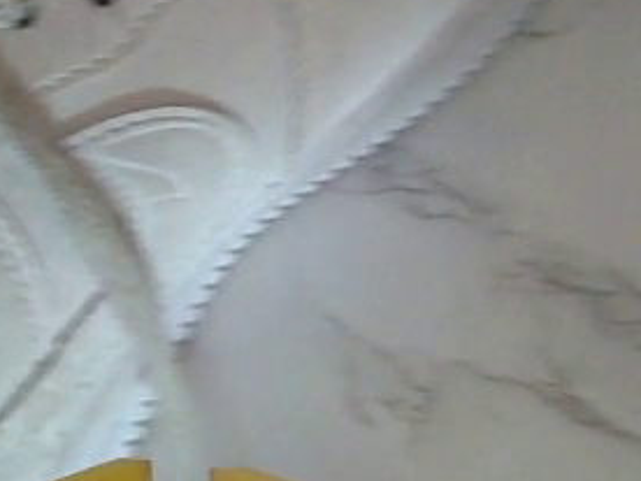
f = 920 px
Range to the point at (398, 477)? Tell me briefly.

About 19.1 centimeters.

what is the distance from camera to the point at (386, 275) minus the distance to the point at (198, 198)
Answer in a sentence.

The gap is 4.6 centimeters.

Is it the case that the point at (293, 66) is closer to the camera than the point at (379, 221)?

yes

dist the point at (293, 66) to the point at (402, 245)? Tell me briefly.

Best guess: 5.9 centimeters.

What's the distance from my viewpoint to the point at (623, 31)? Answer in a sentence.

It's about 19.2 centimeters away.

